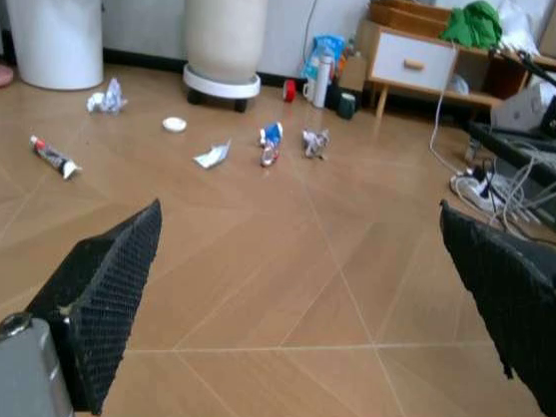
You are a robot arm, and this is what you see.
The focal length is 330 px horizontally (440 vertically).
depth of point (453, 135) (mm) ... 2001
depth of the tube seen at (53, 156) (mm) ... 919
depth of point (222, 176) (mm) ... 1085
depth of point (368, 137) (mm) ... 1685
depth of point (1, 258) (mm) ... 644
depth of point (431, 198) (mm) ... 1284
